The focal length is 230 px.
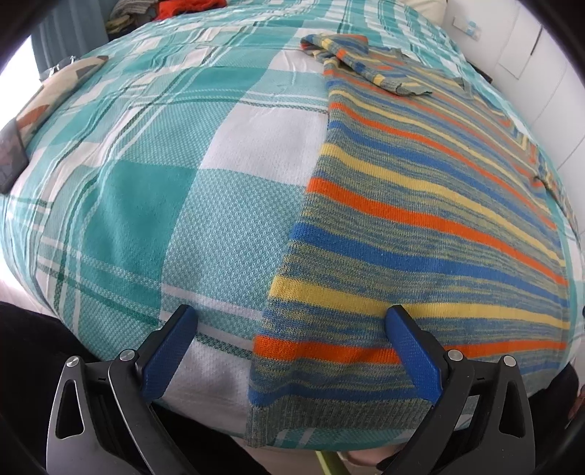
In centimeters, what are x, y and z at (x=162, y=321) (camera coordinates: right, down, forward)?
(-6.5, 4.1, 9.8)

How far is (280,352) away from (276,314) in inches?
0.67

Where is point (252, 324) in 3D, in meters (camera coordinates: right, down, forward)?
(-0.017, 0.038, 0.099)

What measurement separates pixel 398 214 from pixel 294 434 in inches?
5.59

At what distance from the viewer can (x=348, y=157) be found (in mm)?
125

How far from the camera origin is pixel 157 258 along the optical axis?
103 millimetres

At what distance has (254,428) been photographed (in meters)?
0.082

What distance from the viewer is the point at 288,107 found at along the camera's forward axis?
152mm

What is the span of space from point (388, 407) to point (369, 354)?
0.038 metres

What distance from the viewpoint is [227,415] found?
0.100 meters

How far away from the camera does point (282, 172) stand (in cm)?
12.4

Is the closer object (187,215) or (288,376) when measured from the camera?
(288,376)

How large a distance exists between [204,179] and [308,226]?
66 millimetres

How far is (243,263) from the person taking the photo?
104 millimetres

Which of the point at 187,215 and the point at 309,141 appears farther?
the point at 309,141

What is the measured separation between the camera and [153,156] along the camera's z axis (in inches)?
4.96

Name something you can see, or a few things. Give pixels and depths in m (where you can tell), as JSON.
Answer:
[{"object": "striped sweater", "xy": [420, 227], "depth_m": 0.112}, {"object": "patterned cushion", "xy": [55, 93]}, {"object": "bed", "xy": [153, 204], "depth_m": 0.112}]

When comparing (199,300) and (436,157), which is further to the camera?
(436,157)
